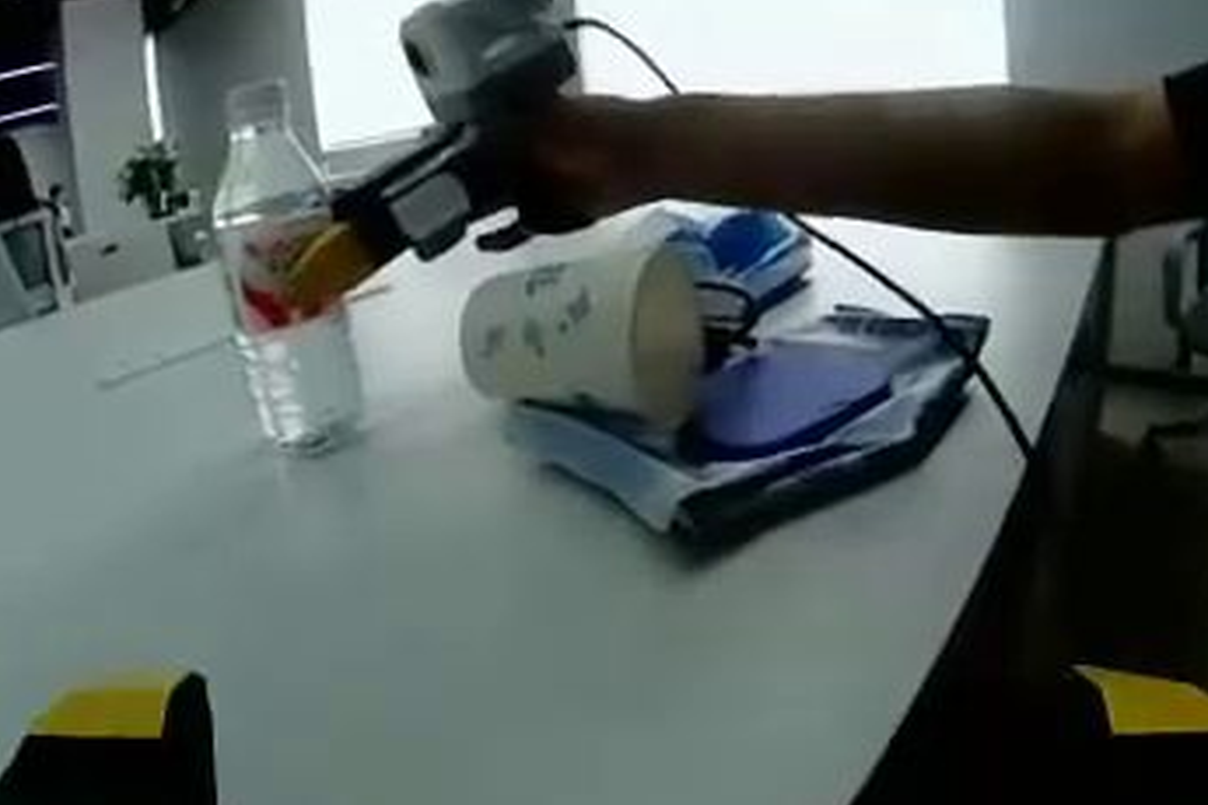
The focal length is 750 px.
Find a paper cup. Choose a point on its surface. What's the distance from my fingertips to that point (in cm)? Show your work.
Where the fingertips would meet: pixel (642, 624), depth ≈ 12.4 cm
Paper cup: pixel (575, 334), depth ≈ 27.2 cm
Ahead = object depth - fingertip depth = 27.2 - 12.4 = 14.8 cm
Right of the fingertips ≈ -2.7 cm
Down from the fingertips ≈ -5.2 cm
Distance = √(ahead² + right² + down²) = √(14.8² + (-2.7)² + (-5.2)²) = 15.9 cm
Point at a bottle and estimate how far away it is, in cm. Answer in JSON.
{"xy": [271, 204], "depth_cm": 30.0}
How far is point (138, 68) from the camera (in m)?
4.47
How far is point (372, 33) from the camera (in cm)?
398.2
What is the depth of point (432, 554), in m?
0.25
